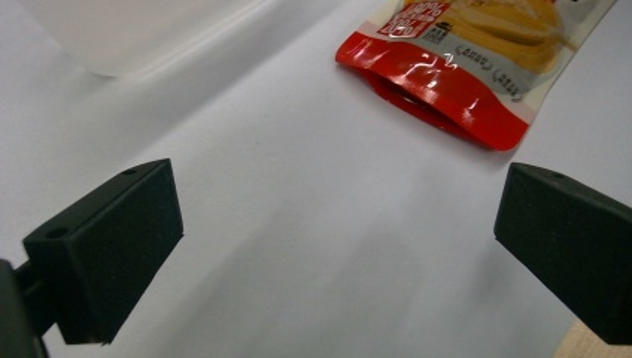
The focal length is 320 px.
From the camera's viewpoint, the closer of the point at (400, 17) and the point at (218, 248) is the point at (218, 248).
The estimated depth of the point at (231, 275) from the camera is 121 mm.
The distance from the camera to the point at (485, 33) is 141 mm.
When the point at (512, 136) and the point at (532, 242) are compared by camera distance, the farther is the point at (512, 136).
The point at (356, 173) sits 138 mm from the camera.
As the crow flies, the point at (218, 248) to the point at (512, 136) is 126 mm.
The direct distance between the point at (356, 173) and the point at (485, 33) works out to 84 mm.
